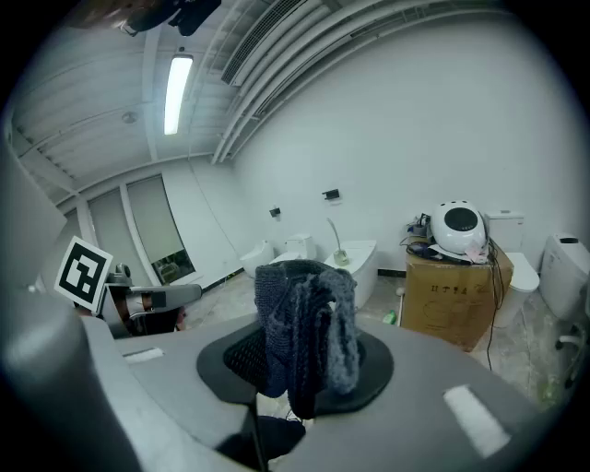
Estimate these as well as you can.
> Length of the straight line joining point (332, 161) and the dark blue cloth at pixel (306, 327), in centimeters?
Around 174.5cm.
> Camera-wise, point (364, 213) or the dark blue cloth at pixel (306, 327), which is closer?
The dark blue cloth at pixel (306, 327).
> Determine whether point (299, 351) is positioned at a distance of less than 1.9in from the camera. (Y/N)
N.
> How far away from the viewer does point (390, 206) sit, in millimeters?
Around 1223mm.
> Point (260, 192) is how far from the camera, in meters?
Around 2.612m.
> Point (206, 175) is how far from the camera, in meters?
Around 2.579m.
